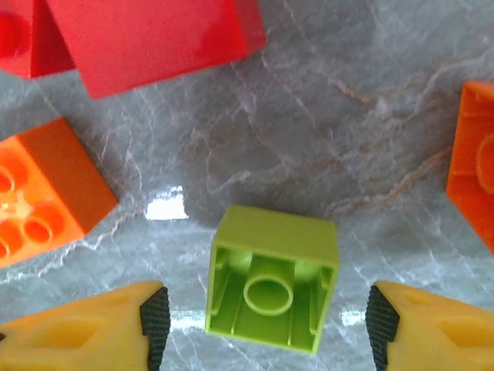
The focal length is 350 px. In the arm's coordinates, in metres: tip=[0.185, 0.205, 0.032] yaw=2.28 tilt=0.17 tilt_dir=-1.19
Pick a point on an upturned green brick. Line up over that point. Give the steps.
Upturned green brick: pixel (273, 280)
Going straight down, the gripper lands at: (267, 296)
Error right in the image: about 0.001 m
Error up in the image: about 0.002 m
Image right, in the arm's axes = (cos(yaw), sin(yaw)) = (cos(2.28), sin(2.28)) = (-0.651, 0.759)
Image up, in the arm's axes = (-sin(yaw), cos(yaw)) = (-0.759, -0.651)
Move = error right * image right + error up * image up = 0.001 * (-0.651, 0.759) + 0.002 * (-0.759, -0.651) = (-0.002, -0.001) m
Target = tip + move = (0.185, 0.205) + (-0.002, -0.001) = (0.183, 0.204) m
Distance to move = sqrt((-0.002)^2 + (-0.001)^2) = 0.002 m
Lined up before the move (within 0.02 m)? 0.002 < 0.02, so yes
